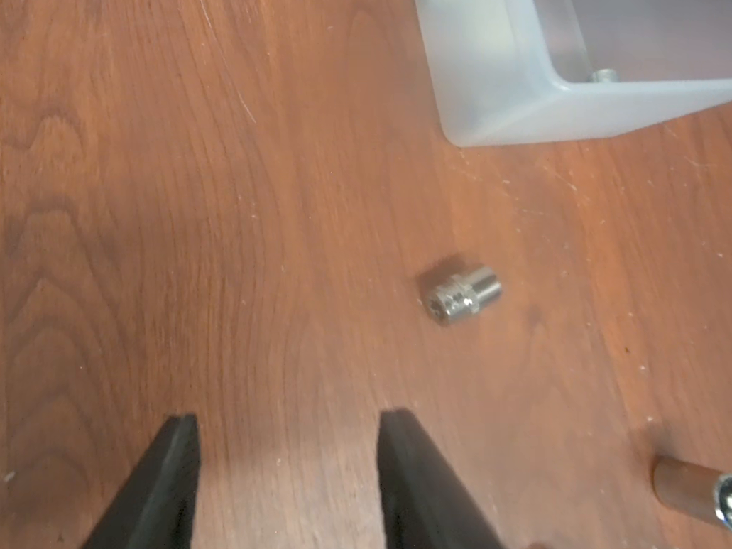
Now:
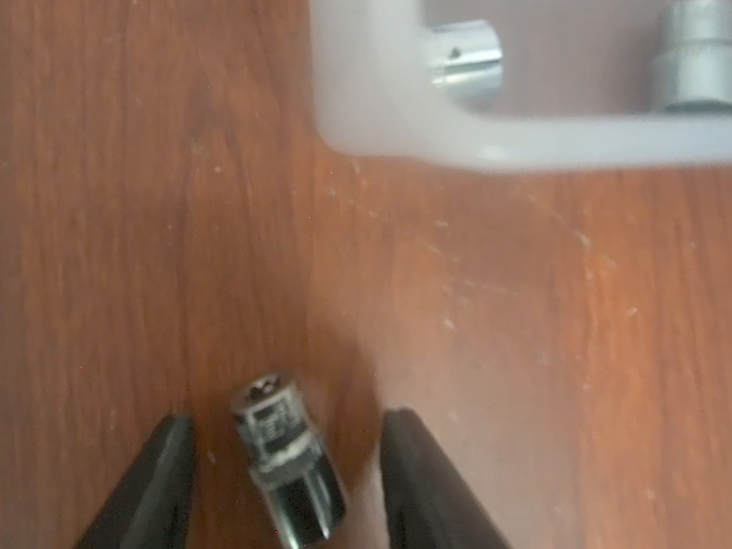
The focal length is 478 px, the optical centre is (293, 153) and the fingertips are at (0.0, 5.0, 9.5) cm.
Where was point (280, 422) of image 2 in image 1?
[463, 291]
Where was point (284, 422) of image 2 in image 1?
[464, 291]
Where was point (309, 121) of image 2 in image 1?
[440, 133]
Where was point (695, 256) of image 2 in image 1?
[625, 194]
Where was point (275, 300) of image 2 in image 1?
[437, 221]
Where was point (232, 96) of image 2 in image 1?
[402, 123]
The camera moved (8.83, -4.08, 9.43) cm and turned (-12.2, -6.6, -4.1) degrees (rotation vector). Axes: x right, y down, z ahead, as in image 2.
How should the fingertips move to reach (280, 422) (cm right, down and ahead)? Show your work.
Same point in image 1: (463, 291)
Lens distortion: small
Corrected for the turn = (463, 291) rotated by (12.2, 6.6, 4.1) degrees = (513, 203)
Disparity in x = 513 - 280 = 233 px
Pixels from centre = 513 - 293 = 220 px
Depth = (focal length * move right - pixels from centre * move ahead) / disparity = (478 * 8.83 - 220 * 9.43) / 233 = (4220.74 - 2074.6) / 233 = 2146.14 / 233 = 9.2 cm
Right of the camera ~ -0.2 cm
Down from the camera ~ 4.9 cm
From the fingertips = (right, down, depth) - fingertips = (-0.2, 4.9, 9.2) - (0.0, 5.0, 9.5) = (-0.2, -0.1, -0.3) cm
Would the fingertips close on that exact spot? yes
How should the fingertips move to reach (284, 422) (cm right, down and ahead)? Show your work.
Same point in image 1: (464, 291)
Lens distortion: small
Corrected for the turn = (464, 291) rotated by (12.2, 6.6, 4.1) degrees = (514, 203)
Disparity in x = 514 - 284 = 230 px
Pixels from centre = 514 - 293 = 221 px
Depth = (focal length * move right - pixels from centre * move ahead) / disparity = (478 * 8.83 - 221 * 9.43) / 230 = (4220.74 - 2084.03) / 230 = 2136.71 / 230 = 9.3 cm
Right of the camera ~ -0.2 cm
Down from the camera ~ 4.9 cm
From the fingertips = (right, down, depth) - fingertips = (-0.2, 4.9, 9.3) - (0.0, 5.0, 9.5) = (-0.2, -0.1, -0.2) cm
Would the fingertips close on that exact spot? yes
